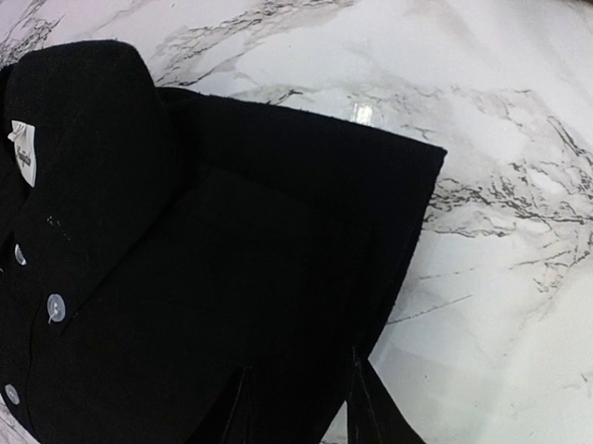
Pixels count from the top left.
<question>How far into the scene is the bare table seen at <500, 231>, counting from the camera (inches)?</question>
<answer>Maybe 3.9 inches.</answer>
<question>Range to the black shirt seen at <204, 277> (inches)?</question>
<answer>4.5 inches, roughly.</answer>
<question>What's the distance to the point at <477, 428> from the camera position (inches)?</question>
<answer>Approximately 3.8 inches.</answer>
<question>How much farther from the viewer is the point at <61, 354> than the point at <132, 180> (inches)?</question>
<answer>0.8 inches more distance.</answer>
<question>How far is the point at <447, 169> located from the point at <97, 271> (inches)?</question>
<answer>Best guess: 5.5 inches.</answer>
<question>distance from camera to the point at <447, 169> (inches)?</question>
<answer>It's about 4.1 inches away.</answer>
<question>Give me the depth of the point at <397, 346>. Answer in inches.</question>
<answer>Depth: 4.2 inches.</answer>
